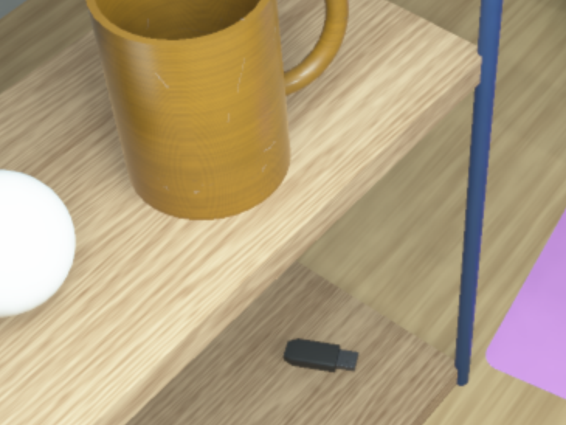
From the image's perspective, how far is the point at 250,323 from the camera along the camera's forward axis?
78.2 centimetres

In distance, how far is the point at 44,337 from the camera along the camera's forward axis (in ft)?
1.52

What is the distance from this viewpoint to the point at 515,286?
31.71 inches

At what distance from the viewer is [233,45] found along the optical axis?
1.411 ft

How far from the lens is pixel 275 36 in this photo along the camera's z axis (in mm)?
452

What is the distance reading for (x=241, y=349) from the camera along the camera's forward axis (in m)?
0.77

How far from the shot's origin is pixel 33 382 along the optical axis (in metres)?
0.45
